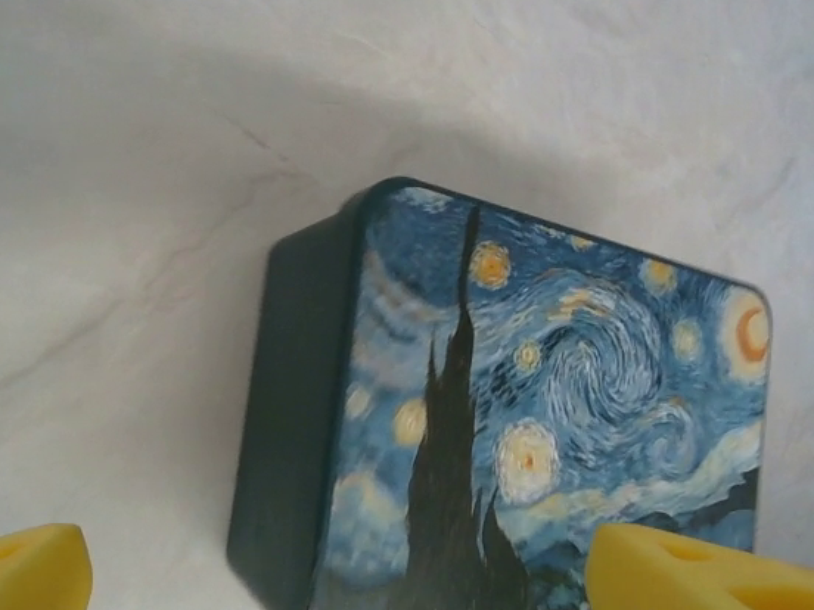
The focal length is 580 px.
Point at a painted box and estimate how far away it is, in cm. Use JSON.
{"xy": [487, 382], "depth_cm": 15.3}
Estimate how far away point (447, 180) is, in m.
0.24
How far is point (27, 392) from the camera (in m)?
0.17
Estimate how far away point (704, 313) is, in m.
0.19
